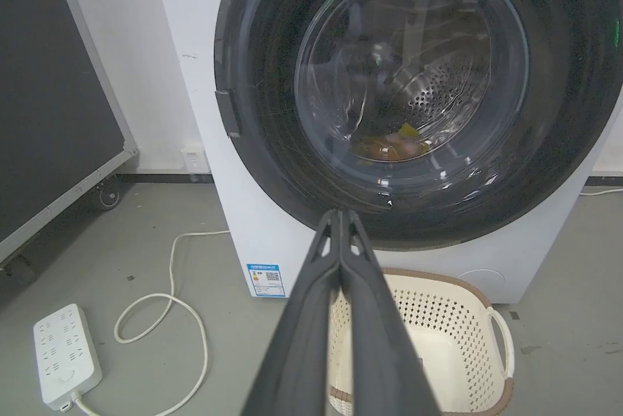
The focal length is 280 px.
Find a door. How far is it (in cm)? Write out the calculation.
Location: (559, 151)
Endpoints: (225, 125), (604, 125)
Apparent size = 604 - 225 = 379 px
Actual size ~ 48.7 cm
Depth = focal length * actual size / apparent size = 280 * 48.7 / 379 = 36.0 cm
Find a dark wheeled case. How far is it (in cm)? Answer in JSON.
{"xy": [41, 116], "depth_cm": 72.1}
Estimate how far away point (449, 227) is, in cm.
44.3
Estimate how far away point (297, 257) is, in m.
0.570
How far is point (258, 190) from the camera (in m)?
0.481
